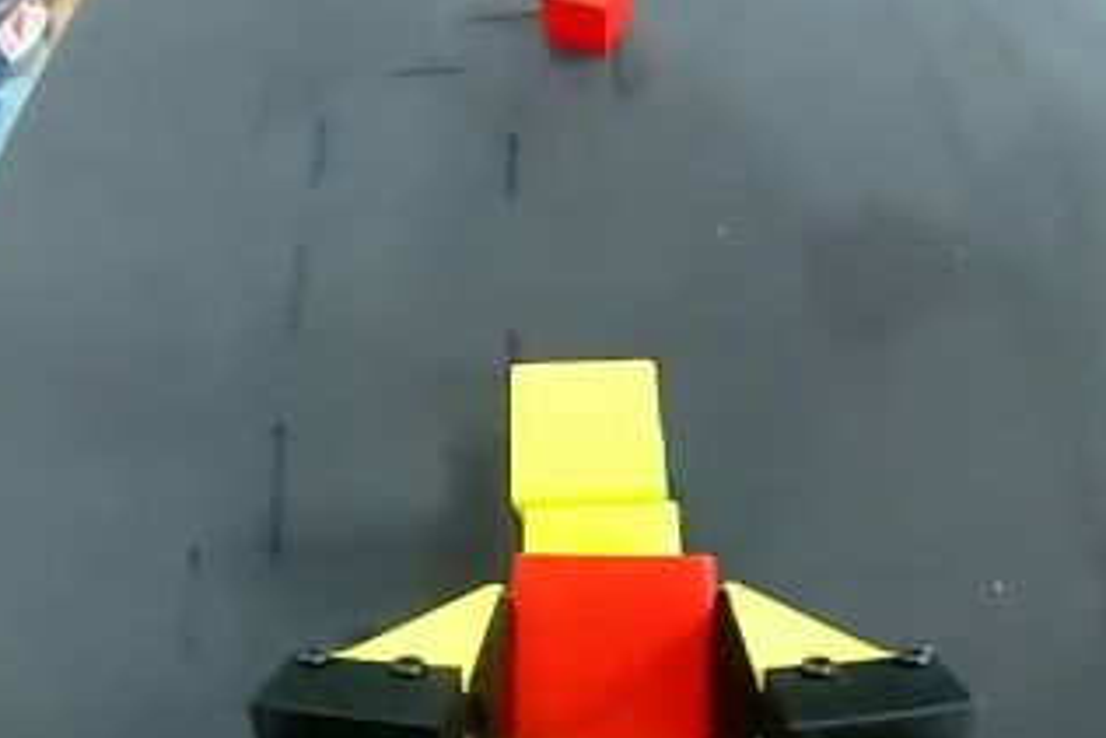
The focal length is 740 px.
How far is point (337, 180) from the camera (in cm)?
28.7
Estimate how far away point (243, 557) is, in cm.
21.9
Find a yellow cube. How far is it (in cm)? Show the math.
Location: (582, 414)
Endpoints: (512, 437), (659, 428)
Size in the image = √((659 - 512)² + (437 - 428)²) = 147 px
Actual size ≈ 3.0 cm
Distance = focal length · actual size / size in the image = 740 · 3.0 / 147 = 15.1 cm
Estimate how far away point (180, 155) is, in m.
0.29
